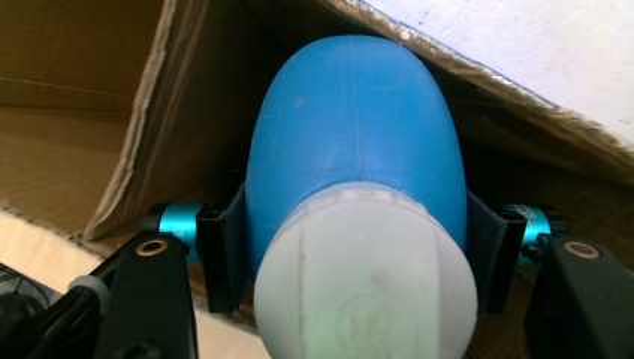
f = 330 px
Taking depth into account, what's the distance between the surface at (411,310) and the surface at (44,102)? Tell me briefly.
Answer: Approximately 7.9 in.
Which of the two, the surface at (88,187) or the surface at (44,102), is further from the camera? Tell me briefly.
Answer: Looks like the surface at (44,102).
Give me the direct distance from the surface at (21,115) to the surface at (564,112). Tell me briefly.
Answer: Just about 8.2 in.
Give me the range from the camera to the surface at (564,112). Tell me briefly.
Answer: About 3.1 in.
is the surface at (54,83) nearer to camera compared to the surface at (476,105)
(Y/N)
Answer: N
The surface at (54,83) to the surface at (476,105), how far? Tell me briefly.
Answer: Estimated: 7.9 in.
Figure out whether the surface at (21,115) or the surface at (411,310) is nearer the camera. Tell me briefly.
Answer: The surface at (411,310) sits closer.
